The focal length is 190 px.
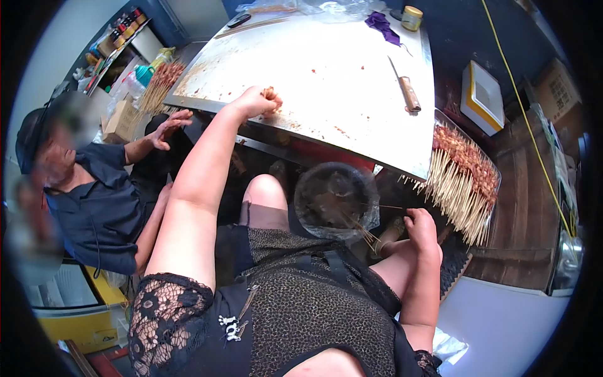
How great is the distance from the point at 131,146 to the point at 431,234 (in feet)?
3.177

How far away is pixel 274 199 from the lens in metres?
0.481

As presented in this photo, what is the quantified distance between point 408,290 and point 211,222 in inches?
17.70

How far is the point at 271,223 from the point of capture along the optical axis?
1.535 ft

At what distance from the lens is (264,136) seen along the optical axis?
1.041m

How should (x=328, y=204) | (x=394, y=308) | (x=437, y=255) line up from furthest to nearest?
1. (x=328, y=204)
2. (x=394, y=308)
3. (x=437, y=255)

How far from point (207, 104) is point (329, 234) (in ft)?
1.839

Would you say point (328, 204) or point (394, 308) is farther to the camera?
point (328, 204)

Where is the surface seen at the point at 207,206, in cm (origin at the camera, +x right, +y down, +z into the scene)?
(-15.0, 3.9, 29.2)

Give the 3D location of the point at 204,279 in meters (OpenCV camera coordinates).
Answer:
(-0.114, 0.118, 0.194)

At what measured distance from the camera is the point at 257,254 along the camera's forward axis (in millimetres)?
446

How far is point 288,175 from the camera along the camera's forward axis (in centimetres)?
94.2

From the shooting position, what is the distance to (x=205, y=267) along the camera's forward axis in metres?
0.214

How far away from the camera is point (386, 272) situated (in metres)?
0.430

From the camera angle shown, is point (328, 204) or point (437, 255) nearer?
point (437, 255)

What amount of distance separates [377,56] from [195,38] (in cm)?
191.6

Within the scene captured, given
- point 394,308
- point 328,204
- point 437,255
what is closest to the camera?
point 437,255

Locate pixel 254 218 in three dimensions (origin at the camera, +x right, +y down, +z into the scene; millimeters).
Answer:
(-107, 89, 457)

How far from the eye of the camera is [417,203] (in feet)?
2.819

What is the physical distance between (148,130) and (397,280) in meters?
0.955

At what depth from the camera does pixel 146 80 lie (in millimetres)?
1086

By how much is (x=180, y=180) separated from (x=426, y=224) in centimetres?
51.6
